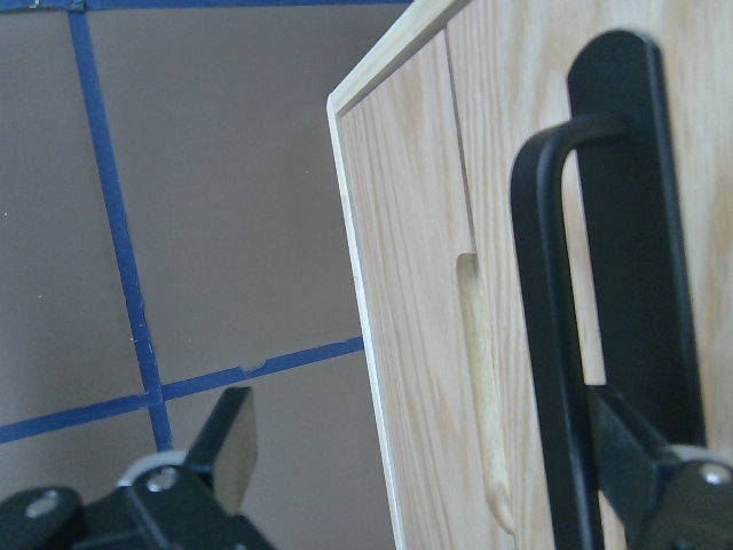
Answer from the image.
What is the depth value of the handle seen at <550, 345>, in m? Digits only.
0.133
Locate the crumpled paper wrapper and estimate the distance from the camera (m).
crumpled paper wrapper not visible
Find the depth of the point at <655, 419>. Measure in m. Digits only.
0.144
